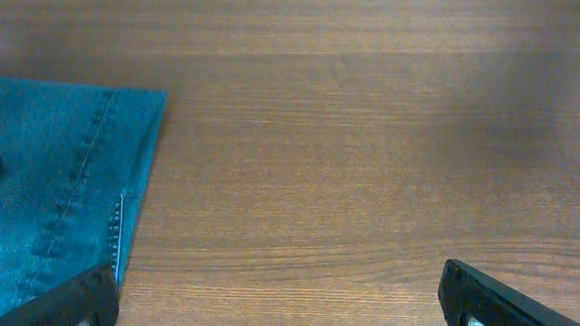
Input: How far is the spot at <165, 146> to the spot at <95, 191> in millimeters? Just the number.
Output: 88
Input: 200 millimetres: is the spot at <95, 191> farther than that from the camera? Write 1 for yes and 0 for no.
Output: 1
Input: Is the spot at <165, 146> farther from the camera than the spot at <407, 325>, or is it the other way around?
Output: spot at <165, 146>
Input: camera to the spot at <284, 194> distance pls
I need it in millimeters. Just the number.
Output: 354
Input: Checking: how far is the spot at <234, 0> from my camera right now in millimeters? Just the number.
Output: 466
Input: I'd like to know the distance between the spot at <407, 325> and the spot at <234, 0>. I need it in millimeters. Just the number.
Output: 451
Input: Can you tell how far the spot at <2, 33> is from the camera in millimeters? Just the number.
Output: 446
